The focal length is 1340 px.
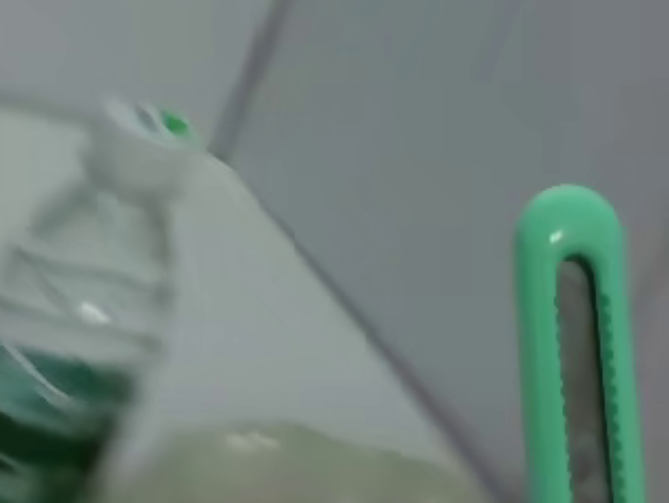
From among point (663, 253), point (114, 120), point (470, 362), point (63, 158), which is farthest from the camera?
point (63, 158)

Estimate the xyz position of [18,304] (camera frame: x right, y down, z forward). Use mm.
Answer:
(-96, 16, 403)

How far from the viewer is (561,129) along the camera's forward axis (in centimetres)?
69.0

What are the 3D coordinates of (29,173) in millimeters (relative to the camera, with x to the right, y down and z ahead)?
(-187, -47, 814)

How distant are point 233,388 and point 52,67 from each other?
341 millimetres

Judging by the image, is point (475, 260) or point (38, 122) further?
point (38, 122)

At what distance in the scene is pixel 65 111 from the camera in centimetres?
92.8

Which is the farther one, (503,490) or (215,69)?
(215,69)

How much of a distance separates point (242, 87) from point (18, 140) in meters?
0.181

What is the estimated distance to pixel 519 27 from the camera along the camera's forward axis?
0.725m

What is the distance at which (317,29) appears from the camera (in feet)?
2.948

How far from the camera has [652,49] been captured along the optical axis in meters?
0.644

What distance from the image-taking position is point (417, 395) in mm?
748

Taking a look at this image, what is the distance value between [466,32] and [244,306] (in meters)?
0.201

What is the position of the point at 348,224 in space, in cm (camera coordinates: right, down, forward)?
(0.9, -1.7, 83.7)

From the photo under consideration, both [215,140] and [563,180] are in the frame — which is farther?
[215,140]

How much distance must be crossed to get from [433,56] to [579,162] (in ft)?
0.479

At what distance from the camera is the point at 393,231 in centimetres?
79.9

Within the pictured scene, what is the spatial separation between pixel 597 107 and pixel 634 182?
0.048 metres

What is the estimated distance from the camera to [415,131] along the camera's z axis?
0.793 m

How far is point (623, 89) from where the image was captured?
0.657 metres

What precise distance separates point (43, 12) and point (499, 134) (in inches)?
13.33

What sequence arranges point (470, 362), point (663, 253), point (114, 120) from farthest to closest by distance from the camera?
point (470, 362) → point (663, 253) → point (114, 120)
